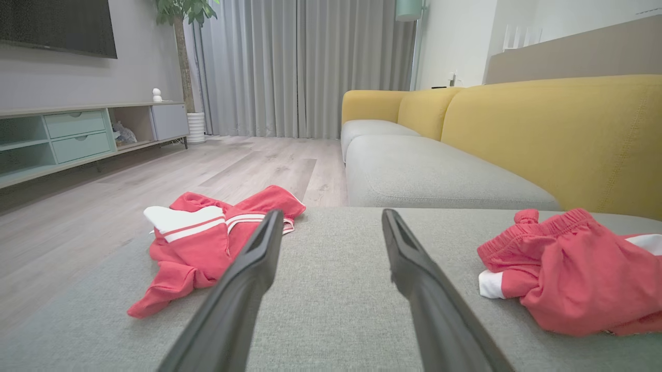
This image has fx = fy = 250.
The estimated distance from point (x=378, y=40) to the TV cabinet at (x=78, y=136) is 11.0 ft.
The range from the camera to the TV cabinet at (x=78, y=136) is 5.1 ft.
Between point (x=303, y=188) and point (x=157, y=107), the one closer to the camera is point (x=303, y=188).
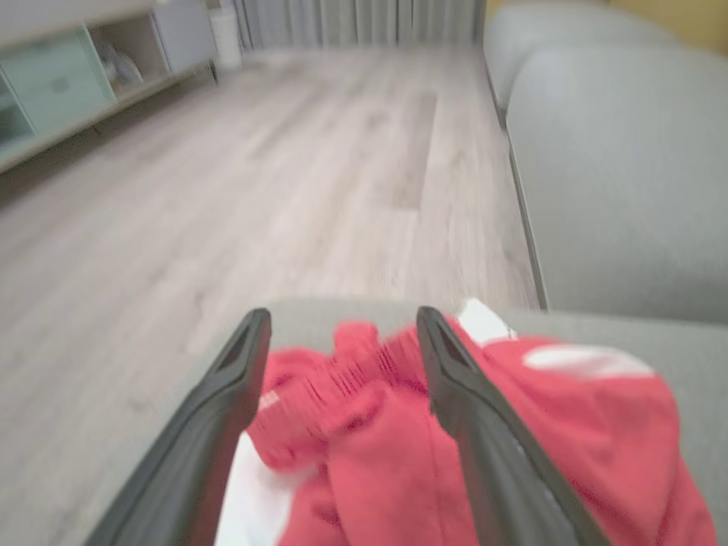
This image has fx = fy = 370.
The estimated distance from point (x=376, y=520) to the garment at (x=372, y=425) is 0.1 ft.
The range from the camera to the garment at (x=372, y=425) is 0.4 ft.
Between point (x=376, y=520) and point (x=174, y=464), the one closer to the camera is point (x=174, y=464).
